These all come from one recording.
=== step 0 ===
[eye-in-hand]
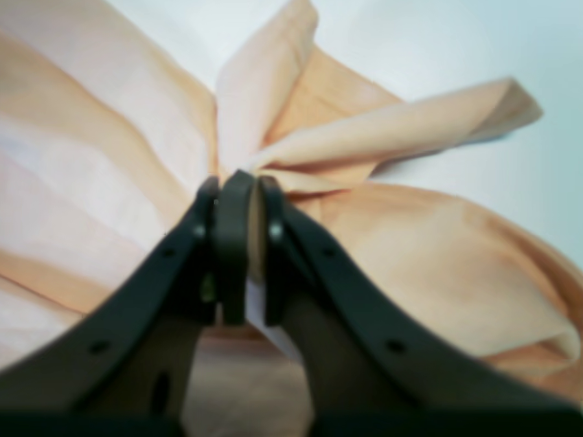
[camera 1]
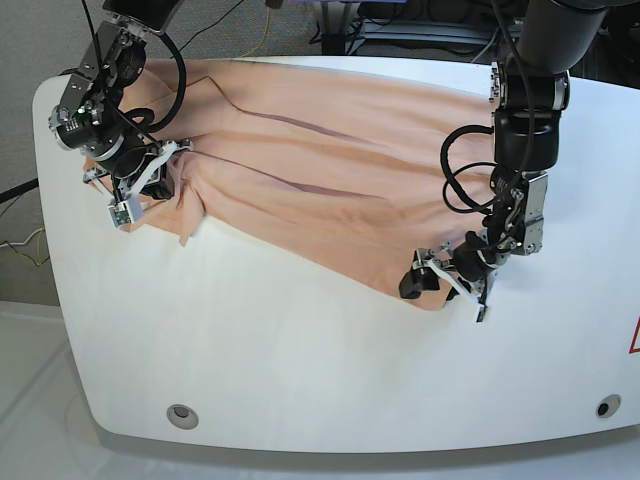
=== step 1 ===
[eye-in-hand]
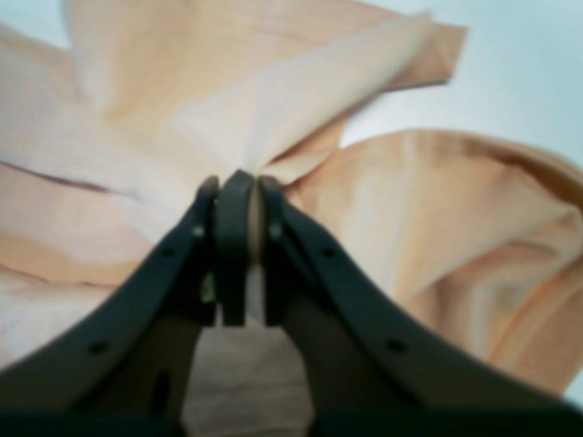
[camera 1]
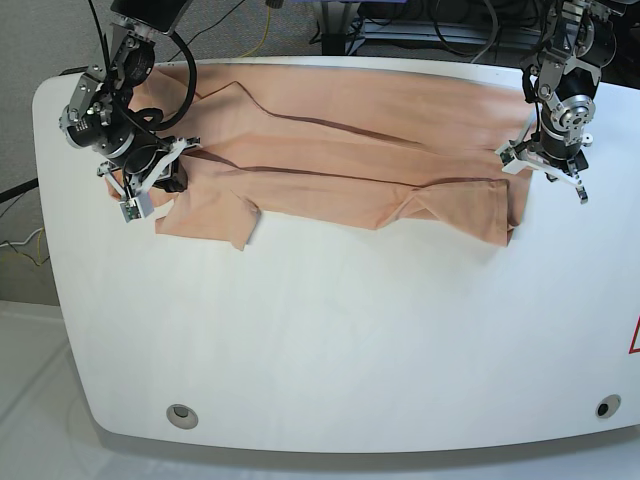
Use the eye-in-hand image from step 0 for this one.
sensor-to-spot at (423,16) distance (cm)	24
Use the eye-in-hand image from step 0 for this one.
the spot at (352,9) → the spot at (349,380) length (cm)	24
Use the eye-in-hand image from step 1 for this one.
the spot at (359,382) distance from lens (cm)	6
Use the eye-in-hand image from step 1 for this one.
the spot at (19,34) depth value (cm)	20
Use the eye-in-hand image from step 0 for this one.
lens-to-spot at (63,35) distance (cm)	17
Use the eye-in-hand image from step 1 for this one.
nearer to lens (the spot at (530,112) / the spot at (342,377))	spot at (342,377)
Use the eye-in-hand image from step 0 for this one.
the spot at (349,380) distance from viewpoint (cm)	6
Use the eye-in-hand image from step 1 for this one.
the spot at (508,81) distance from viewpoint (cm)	21
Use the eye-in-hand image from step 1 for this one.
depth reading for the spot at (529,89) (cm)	21
